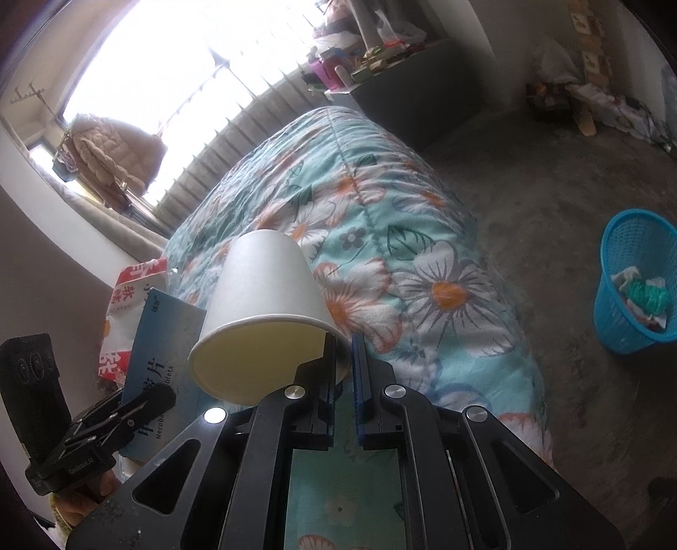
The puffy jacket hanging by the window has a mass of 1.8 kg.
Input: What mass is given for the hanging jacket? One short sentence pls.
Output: The hanging jacket has a mass of 1.8 kg.
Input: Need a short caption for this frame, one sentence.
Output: A gripper reaches toward a paper cup on a floral bedspread.
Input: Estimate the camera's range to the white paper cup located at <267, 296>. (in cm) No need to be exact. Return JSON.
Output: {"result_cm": 10}
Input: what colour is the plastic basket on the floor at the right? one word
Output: Blue
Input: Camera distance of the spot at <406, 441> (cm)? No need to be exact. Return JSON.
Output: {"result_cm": 6}
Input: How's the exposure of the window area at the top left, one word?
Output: Overexposed
